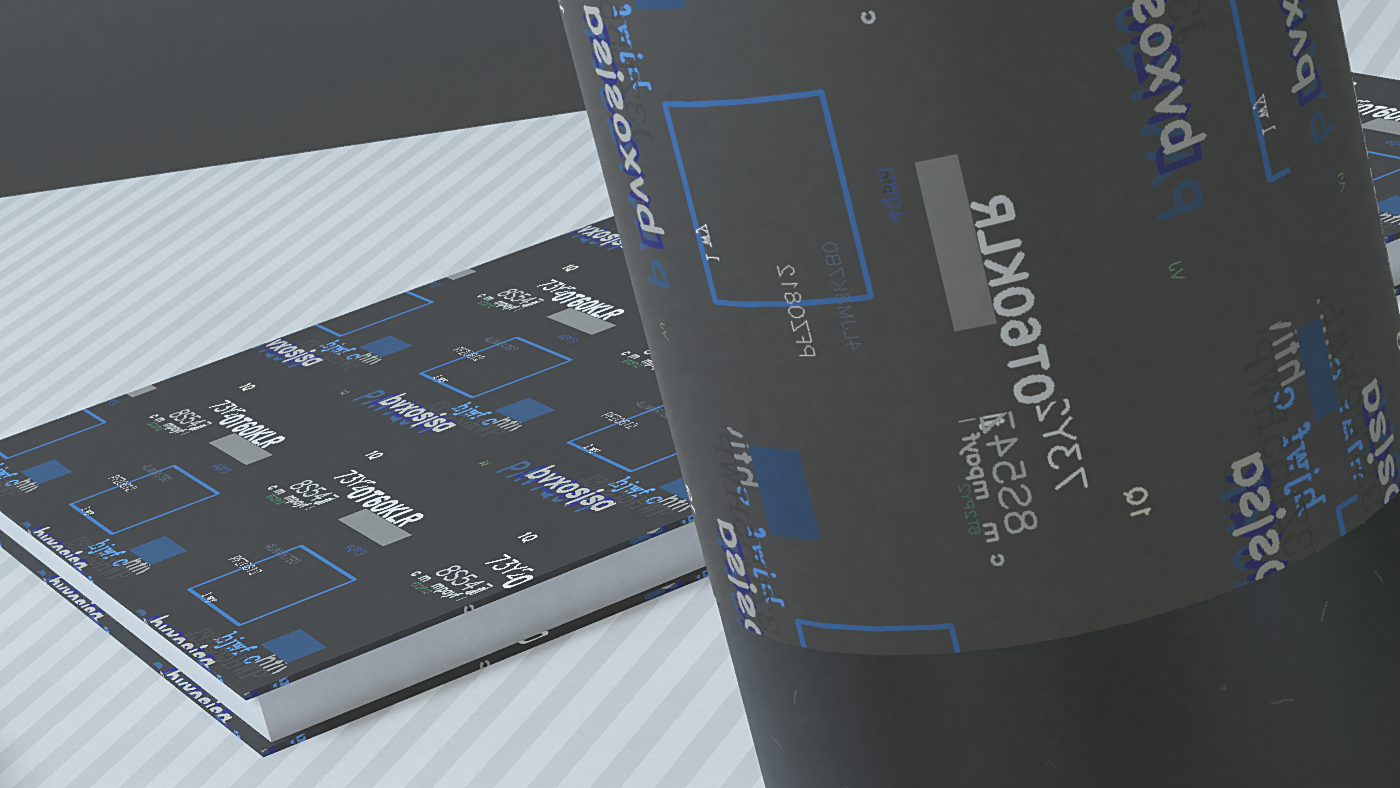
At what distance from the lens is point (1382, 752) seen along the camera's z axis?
0.375m

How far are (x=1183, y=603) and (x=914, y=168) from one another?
5.1cm

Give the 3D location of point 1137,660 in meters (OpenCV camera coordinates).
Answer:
(0.042, 0.026, 0.362)

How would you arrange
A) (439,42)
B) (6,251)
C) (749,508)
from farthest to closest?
(439,42) → (6,251) → (749,508)

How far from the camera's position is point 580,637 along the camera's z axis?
50.9 centimetres

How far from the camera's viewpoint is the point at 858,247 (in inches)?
13.87

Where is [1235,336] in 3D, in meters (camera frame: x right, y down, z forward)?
(0.051, -0.005, 0.357)

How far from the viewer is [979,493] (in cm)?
35.8

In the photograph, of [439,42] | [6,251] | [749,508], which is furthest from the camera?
[439,42]

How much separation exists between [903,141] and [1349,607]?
67mm

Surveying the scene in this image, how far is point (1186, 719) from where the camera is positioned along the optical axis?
0.365 metres

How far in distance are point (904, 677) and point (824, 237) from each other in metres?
0.046

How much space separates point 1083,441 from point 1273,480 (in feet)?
0.067

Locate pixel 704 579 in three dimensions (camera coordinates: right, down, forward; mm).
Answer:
(1, 26, 519)

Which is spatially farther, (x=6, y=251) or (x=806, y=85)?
(x=6, y=251)

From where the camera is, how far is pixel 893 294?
353 millimetres

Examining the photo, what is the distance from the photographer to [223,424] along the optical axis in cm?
61.6

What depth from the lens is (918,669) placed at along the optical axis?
0.367 metres

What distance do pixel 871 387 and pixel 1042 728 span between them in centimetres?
3.8

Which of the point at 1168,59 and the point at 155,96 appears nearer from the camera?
the point at 1168,59

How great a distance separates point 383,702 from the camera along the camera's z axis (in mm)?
502

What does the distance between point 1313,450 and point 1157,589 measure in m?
0.021
